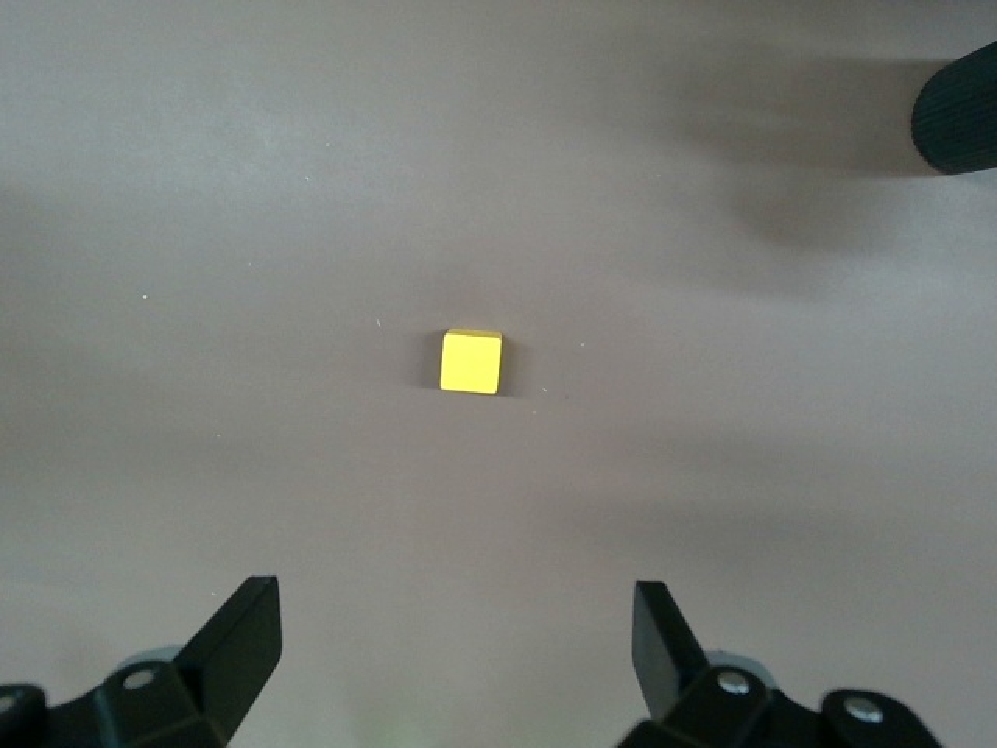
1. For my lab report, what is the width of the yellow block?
About 5.4 cm across.
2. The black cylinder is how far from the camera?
46.9 cm, roughly.
